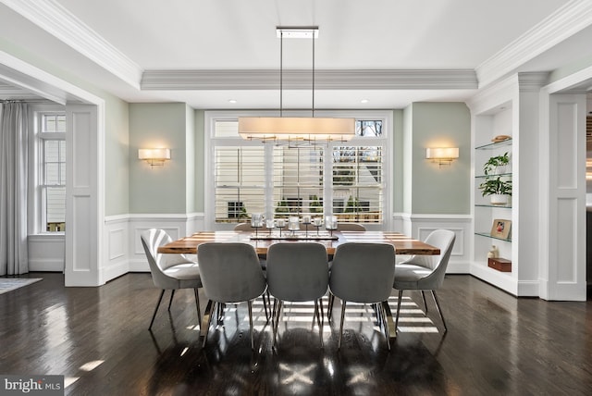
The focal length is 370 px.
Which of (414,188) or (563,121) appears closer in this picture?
(563,121)

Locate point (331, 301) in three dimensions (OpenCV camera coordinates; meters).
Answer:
(0.34, 0.98, 3.54)

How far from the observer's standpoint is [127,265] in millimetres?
5570

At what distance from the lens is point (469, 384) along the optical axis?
2375 mm

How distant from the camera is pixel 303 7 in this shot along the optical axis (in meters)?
3.26

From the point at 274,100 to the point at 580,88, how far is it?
3685 millimetres

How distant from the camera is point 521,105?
438 cm

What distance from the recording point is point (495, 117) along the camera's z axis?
17.6ft

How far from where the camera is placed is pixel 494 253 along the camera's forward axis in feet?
16.7

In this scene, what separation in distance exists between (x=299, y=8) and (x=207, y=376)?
3023mm

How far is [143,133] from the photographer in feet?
18.4

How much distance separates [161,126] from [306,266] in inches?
150

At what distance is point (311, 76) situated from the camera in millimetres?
4852

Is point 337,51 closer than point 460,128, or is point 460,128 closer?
point 337,51

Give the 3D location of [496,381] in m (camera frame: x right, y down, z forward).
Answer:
(1.30, 1.19, 2.41)

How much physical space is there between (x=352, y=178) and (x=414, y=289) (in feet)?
9.96

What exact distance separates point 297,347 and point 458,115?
4282mm

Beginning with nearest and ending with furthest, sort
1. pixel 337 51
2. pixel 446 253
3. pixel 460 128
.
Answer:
pixel 446 253
pixel 337 51
pixel 460 128

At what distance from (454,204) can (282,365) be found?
157 inches

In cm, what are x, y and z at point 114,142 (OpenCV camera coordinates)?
(-255, -78, 521)

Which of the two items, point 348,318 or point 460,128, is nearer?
point 348,318

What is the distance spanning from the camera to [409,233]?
566cm

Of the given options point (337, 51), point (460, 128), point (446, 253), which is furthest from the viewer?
point (460, 128)
